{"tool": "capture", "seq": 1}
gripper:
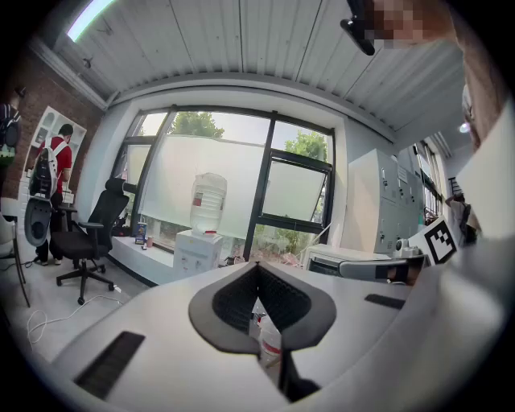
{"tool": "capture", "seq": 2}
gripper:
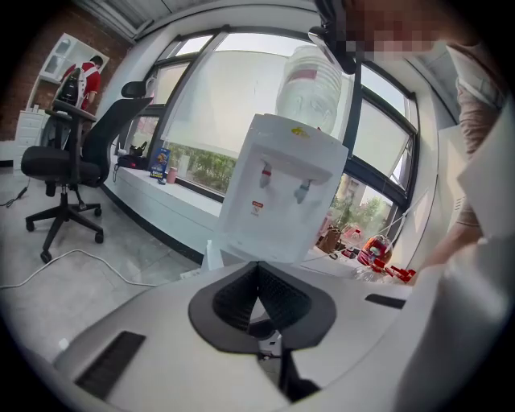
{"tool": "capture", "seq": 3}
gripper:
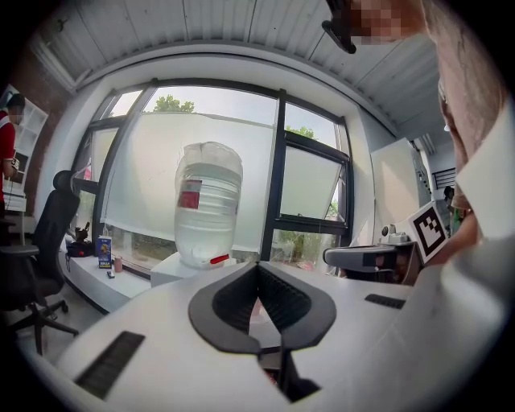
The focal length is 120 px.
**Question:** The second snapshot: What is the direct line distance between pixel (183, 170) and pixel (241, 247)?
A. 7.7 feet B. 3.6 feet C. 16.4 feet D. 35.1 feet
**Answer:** B.

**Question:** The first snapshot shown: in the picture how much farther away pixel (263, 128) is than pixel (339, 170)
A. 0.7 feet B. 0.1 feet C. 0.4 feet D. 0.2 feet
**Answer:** A.

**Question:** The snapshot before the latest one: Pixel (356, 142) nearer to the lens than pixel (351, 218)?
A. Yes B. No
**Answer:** A.

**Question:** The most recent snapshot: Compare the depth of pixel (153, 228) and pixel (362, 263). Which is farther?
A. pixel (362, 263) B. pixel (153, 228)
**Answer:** B.

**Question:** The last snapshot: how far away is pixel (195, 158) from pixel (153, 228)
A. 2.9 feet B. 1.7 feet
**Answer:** A.

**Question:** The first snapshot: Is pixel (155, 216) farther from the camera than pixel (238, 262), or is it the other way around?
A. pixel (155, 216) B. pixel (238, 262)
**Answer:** A.

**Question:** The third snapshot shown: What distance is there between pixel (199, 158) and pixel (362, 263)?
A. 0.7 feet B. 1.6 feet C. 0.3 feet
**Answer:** B.

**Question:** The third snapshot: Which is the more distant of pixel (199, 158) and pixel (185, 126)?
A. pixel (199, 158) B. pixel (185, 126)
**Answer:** B.

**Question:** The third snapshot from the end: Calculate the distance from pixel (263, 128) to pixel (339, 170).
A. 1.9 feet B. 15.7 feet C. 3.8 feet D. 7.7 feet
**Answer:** C.

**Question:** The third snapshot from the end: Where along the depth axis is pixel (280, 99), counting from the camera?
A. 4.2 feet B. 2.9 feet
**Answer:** A.

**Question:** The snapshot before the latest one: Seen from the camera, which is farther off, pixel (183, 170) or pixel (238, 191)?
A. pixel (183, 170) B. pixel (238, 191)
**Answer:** A.

